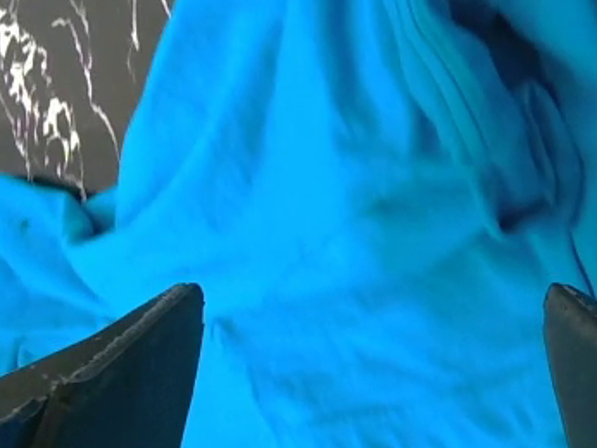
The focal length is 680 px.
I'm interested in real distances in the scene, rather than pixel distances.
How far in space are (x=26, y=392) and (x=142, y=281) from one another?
0.20 metres

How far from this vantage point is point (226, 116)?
0.24 meters

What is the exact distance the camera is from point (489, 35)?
0.630ft

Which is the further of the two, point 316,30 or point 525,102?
point 316,30

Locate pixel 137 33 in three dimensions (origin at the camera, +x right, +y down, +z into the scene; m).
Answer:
(-0.081, -0.098, 0.355)

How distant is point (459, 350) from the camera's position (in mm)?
216

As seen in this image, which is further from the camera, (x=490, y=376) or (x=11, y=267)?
(x=11, y=267)

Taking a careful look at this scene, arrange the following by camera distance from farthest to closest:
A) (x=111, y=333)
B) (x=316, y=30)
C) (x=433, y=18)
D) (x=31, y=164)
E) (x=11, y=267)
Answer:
(x=31, y=164) > (x=11, y=267) > (x=316, y=30) > (x=433, y=18) > (x=111, y=333)

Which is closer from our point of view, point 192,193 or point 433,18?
point 433,18

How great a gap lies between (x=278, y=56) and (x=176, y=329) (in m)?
0.13

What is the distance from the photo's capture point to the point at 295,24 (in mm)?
217

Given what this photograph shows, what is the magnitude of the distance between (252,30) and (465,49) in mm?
92

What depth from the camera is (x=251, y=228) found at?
0.26 metres

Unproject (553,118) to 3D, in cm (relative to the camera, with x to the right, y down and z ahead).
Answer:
(7.3, -3.0, 18.5)

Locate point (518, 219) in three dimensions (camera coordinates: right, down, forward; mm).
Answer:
(62, -1, 185)

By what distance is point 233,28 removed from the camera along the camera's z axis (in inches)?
9.58

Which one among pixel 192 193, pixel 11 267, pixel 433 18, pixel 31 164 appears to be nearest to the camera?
pixel 433 18

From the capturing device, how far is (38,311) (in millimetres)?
402

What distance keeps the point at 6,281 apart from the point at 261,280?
9.29 inches

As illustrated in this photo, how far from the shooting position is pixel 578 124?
0.576 ft

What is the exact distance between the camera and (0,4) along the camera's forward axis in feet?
1.52

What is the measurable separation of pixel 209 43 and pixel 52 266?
17.0cm

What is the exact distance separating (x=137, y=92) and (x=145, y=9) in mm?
42
